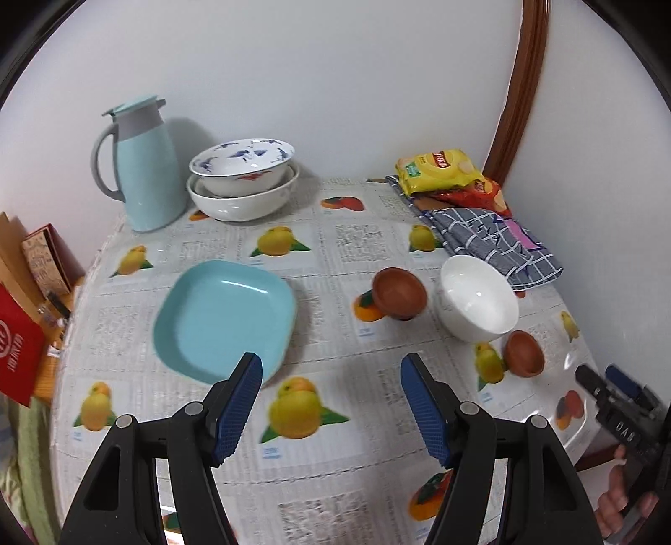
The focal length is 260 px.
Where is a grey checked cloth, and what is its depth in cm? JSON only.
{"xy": [490, 237], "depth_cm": 40.4}
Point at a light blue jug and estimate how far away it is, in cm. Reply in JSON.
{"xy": [152, 192], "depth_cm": 33.1}
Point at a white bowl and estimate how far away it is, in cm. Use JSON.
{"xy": [476, 301], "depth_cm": 31.9}
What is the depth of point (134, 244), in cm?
34.6
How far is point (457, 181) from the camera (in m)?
0.446
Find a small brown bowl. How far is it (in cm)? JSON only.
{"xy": [399, 294], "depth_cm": 32.4}
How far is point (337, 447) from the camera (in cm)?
20.9
